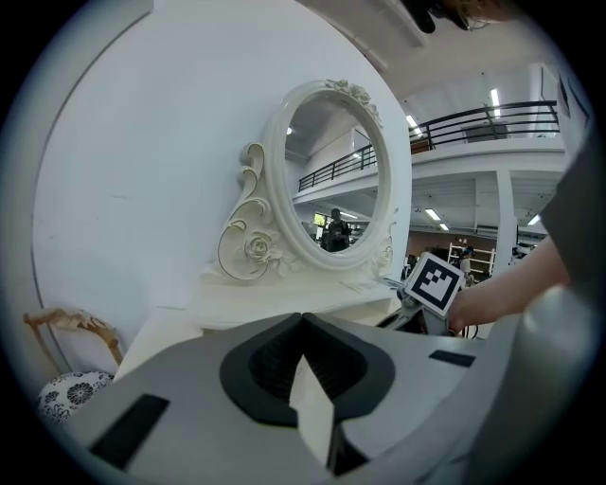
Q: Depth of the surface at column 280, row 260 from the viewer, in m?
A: 0.344 metres
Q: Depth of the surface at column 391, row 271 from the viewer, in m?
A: 0.593 metres
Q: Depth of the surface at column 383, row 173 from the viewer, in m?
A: 0.535 metres
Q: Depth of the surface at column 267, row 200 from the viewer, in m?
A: 0.308 metres
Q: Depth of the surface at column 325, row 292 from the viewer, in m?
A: 0.370 metres
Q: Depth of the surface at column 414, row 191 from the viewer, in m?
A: 3.209 metres
